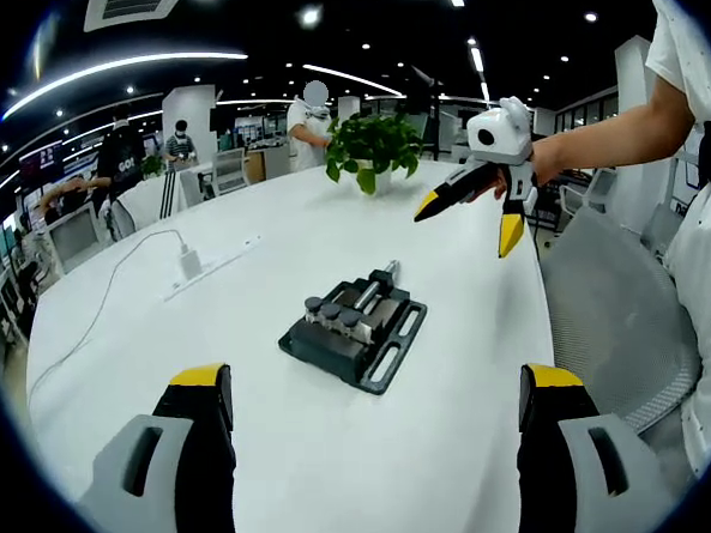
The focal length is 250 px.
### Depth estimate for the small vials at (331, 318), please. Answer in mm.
246

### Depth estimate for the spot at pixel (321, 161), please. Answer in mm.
1664

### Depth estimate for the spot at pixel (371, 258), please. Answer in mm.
473

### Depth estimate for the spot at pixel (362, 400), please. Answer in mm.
222

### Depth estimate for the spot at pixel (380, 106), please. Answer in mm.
5209

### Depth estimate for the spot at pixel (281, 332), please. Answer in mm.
308

